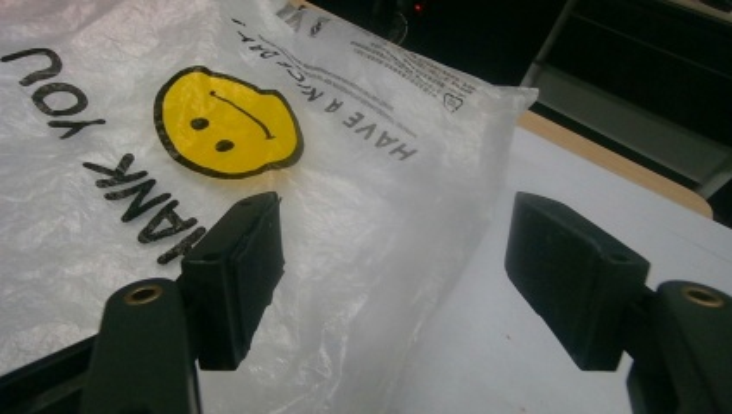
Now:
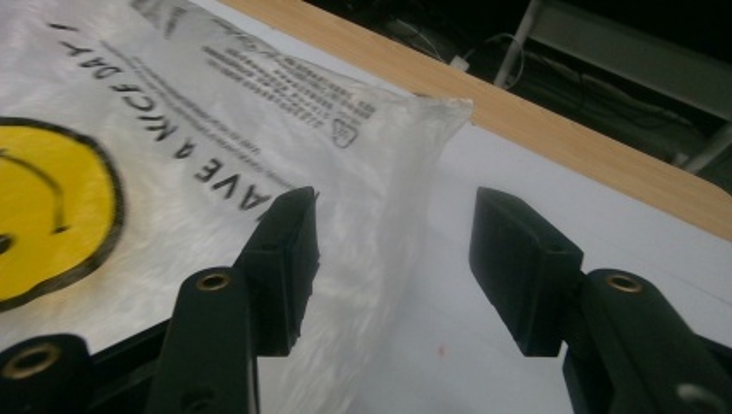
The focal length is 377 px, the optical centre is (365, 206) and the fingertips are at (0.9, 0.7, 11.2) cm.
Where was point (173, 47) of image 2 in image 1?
[319, 42]
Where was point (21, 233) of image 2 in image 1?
[236, 140]
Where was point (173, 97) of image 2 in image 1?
[322, 73]
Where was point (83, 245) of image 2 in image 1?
[282, 150]
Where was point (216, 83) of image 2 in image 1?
[361, 64]
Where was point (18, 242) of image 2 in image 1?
[235, 145]
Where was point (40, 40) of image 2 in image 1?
[228, 28]
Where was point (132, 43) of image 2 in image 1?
[280, 39]
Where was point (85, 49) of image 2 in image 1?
[250, 38]
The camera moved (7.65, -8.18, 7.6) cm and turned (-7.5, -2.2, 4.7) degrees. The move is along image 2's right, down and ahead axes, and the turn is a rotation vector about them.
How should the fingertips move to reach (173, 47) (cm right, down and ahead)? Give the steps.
Match in image 1: (319, 42)
Lens distortion: small
With the camera's turn undone = (319, 42) rotated by (7.5, 2.2, -4.7) degrees = (315, -15)
Disparity in x = 315 - 173 = 142 px
Pixels from centre = 315 - 365 = -50 px
Depth = (focal length · move right - pixels from centre · move ahead) / disparity = (377 · 7.65 - (-50) · 7.6) / 142 = (2884.05 - (-380)) / 142 = 3264.05 / 142 = 23.0 cm
Right of the camera = (x - centre x) · depth / focal length = (173 - 365) · 23.0 / 377 = -11.7 cm
Down from the camera = (y - centre y) · depth / focal length = (47 - 206) · 23.0 / 377 = -9.7 cm
From the fingertips = (right, down, depth) - fingertips = (-11.7, -9.7, 23.0) - (0.9, 0.7, 11.2) = (-12.6, -10.4, 11.8) cm
Is that point where the fingertips would close? no
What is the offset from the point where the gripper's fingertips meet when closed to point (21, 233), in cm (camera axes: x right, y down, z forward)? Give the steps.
Match in image 1: (236, 140)
Lens distortion: small
With the camera's turn undone = (236, 140) rotated by (7.5, 2.2, -4.7) degrees = (241, 99)
Disparity in x = 241 - 21 = 220 px
Pixels from centre = 241 - 365 = -124 px
Depth = (focal length · move right - pixels from centre · move ahead) / disparity = (377 · 7.65 - (-124) · 7.6) / 220 = (2884.05 - (-942.4)) / 220 = 3826.45 / 220 = 17.4 cm
Right of the camera ≈ -16.1 cm
Down from the camera ≈ 1.3 cm
From the fingertips = (right, down, depth) - fingertips = (-16.1, 1.3, 17.4) - (0.9, 0.7, 11.2) = (-17.0, 0.6, 6.2) cm
Is that point where the fingertips would close? no
